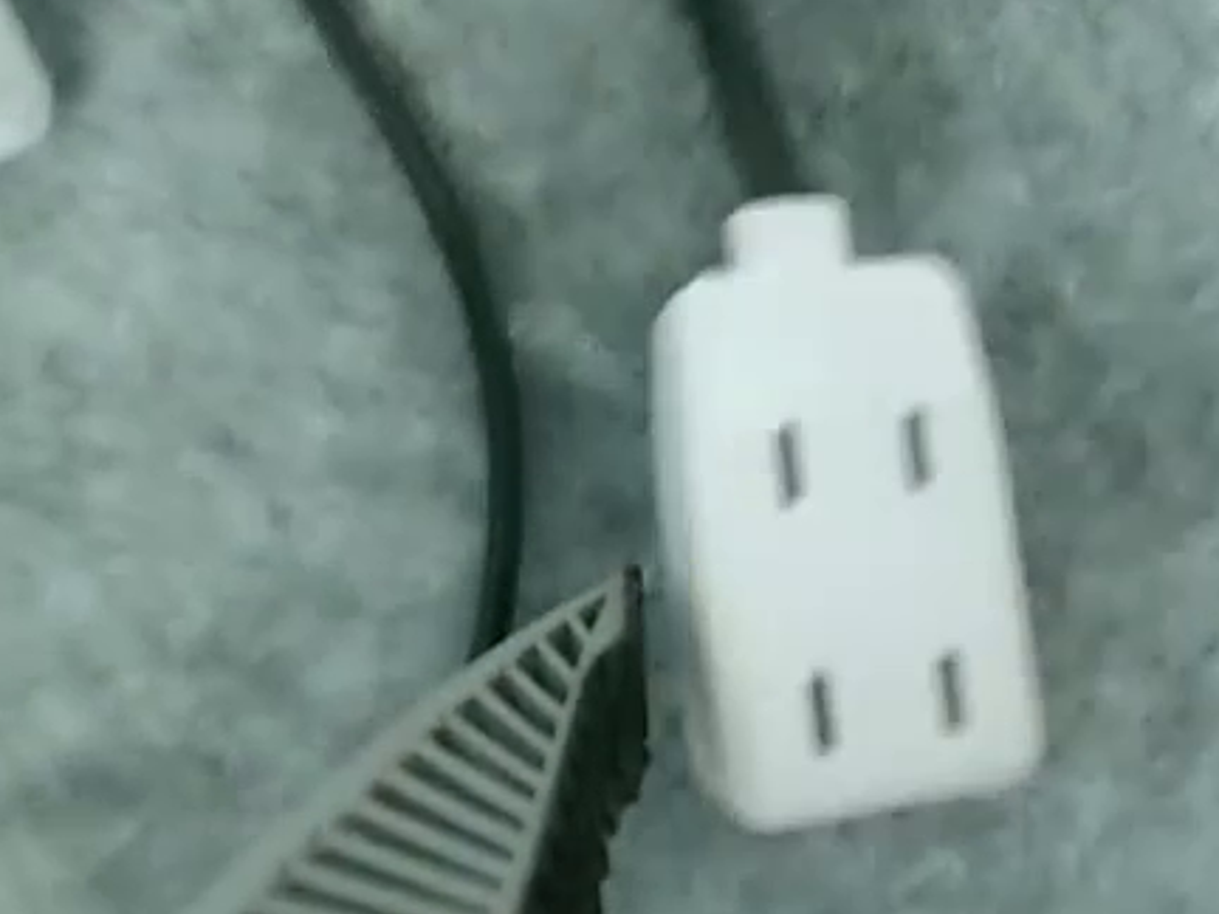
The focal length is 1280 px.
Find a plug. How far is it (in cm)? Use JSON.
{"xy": [839, 523], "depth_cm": 11.7}
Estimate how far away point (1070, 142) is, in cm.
13.5
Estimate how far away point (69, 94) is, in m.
0.121
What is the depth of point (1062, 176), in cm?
13.5
